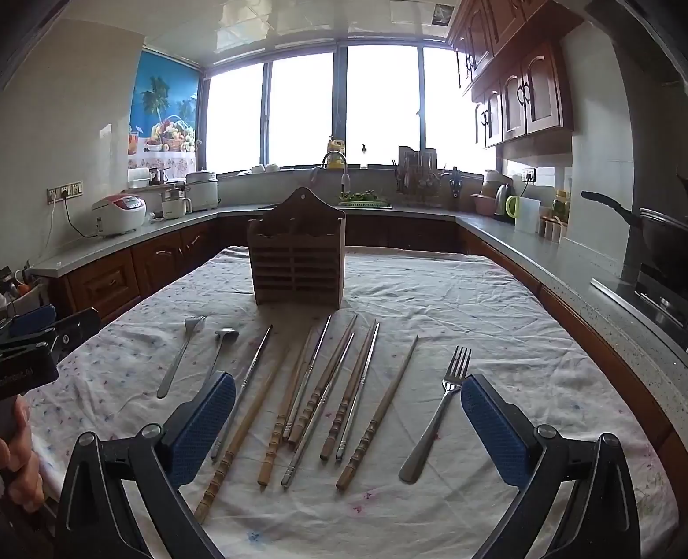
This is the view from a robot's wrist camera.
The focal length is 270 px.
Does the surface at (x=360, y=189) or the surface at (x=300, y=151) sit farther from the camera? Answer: The surface at (x=300, y=151).
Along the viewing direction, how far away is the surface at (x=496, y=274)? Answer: 52.0 centimetres.
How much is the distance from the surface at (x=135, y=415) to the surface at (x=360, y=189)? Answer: 142.4 centimetres.
